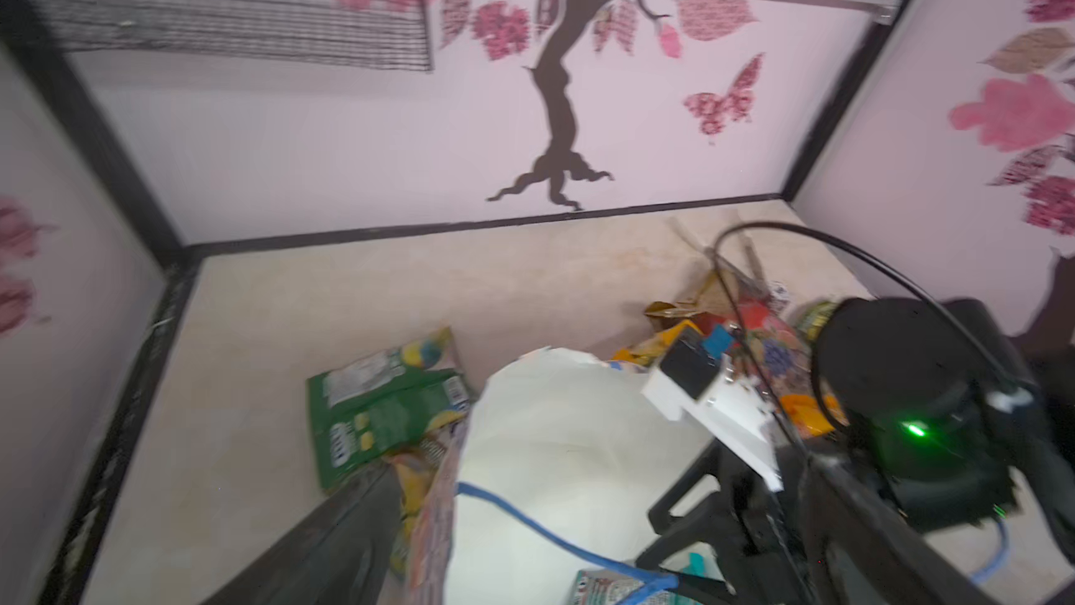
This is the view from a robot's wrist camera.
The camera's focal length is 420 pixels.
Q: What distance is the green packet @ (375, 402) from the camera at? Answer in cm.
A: Roughly 47.5 centimetres from the viewpoint.
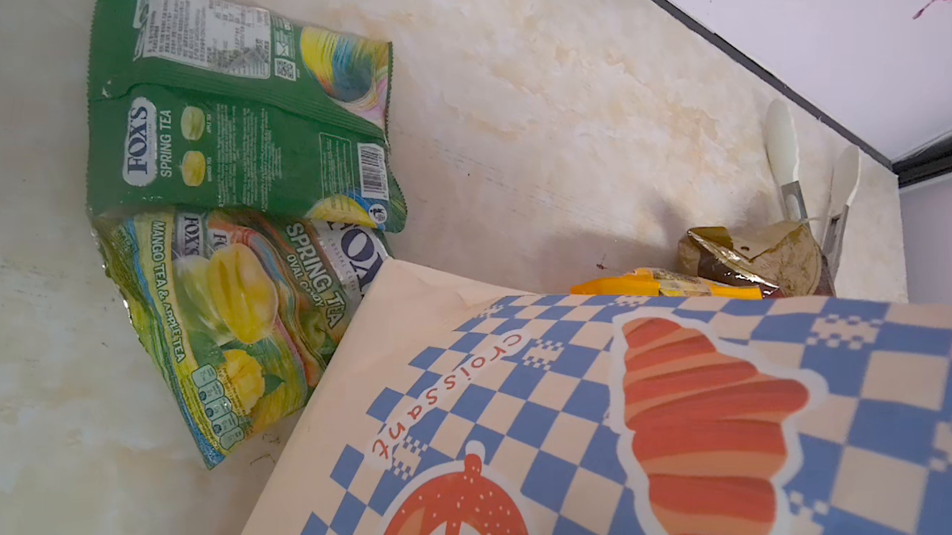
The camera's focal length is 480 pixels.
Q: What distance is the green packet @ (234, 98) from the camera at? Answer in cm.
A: Roughly 26.8 centimetres from the viewpoint.
